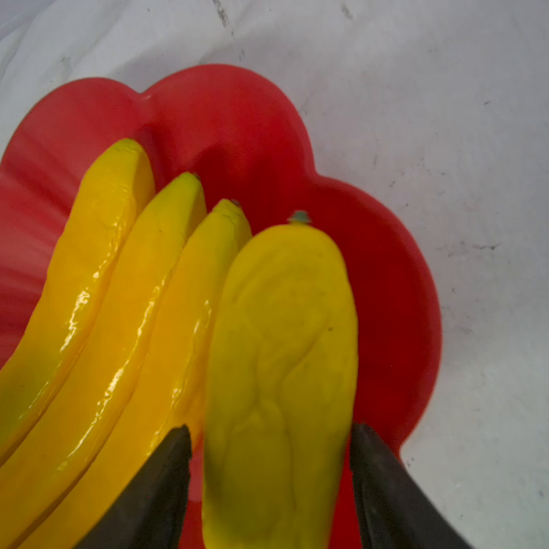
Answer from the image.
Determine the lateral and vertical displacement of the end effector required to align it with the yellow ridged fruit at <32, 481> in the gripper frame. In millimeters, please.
Go 90mm to the left and 38mm down.
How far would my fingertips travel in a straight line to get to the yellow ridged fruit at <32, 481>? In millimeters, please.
Looks like 98mm.
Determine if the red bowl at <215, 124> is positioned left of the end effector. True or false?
True
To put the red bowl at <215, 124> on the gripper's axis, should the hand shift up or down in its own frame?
Shift up.
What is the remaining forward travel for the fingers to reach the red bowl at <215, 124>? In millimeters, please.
Estimated 83mm.
